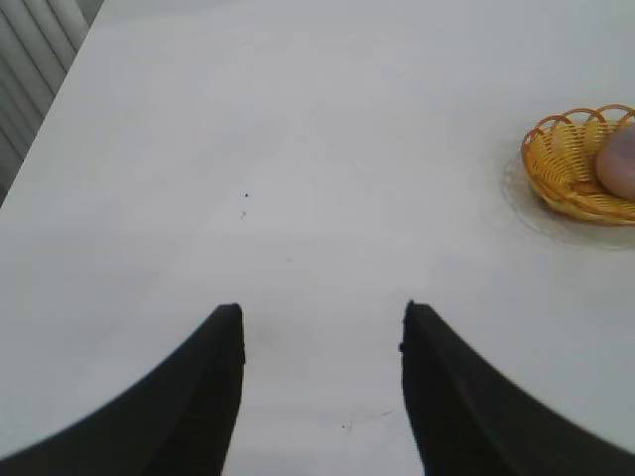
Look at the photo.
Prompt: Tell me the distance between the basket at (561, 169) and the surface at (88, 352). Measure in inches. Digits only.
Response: 16

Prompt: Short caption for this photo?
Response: Gripper over a mostly empty white surface

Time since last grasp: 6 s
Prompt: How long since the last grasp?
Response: The last grasp was 6 seconds ago.

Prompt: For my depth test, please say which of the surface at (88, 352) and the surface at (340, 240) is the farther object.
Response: surface at (340, 240)

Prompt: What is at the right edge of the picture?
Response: It's a small yellow-brown woven basket with a roundish pinkish-brown object in it.

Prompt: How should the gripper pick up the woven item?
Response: Grip it gently by its rim and keep it level so that nothing tips out.

